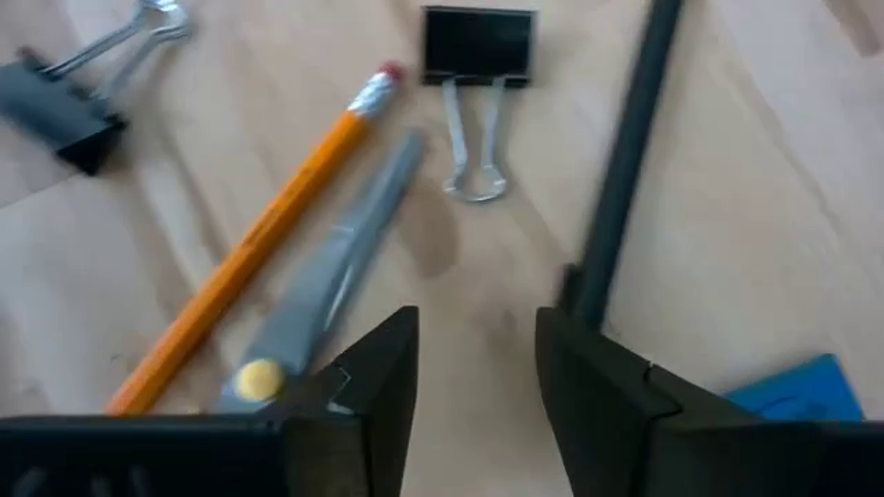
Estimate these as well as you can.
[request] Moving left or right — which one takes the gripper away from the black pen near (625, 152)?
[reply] left
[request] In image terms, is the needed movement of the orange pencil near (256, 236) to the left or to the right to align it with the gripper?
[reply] right
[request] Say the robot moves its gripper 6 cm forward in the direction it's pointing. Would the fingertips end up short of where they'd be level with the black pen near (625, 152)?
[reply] no
